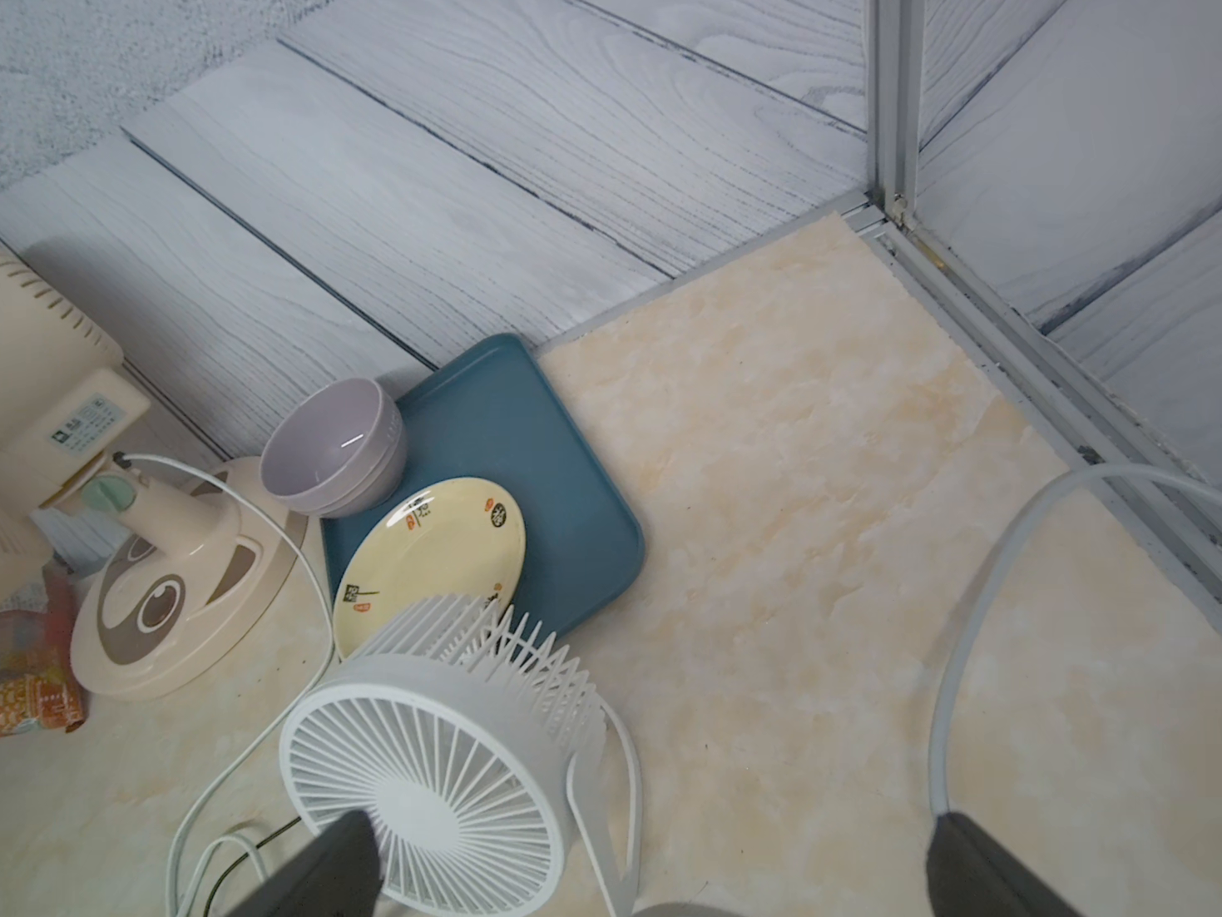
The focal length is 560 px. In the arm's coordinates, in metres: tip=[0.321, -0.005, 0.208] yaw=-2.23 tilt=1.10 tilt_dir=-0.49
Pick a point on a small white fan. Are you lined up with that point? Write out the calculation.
Small white fan: pixel (435, 793)
Going straight down, the gripper lands at: (798, 873)
Gap right in the picture ≈ -0.125 m
Gap up in the picture ≈ 0.021 m
Picture right, in the arm's axes = (cos(yaw), sin(yaw)) = (cos(-2.23), sin(-2.23)) = (-0.612, -0.790)
Picture up, in the arm's axes = (-sin(yaw), cos(yaw)) = (0.790, -0.612)
Move = gap right × picture right + gap up × picture up = -0.125 × (-0.612, -0.790) + 0.021 × (0.790, -0.612) = (0.093, 0.086) m
Target = tip + move = (0.321, -0.005) + (0.093, 0.086) = (0.414, 0.081) m
Distance to move = √(0.093² + 0.086²) = 0.127 m
Lined up (within 0.02 m)? 0.127 ≥ 0.02, so no
